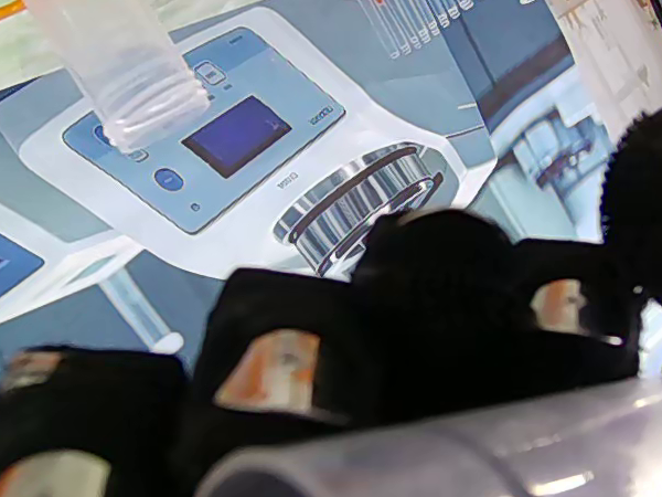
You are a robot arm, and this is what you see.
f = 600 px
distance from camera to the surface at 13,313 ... 536 mm
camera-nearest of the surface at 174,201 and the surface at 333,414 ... the surface at 333,414
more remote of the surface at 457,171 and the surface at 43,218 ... the surface at 457,171
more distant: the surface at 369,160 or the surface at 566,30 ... the surface at 566,30
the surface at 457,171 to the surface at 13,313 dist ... 700 mm
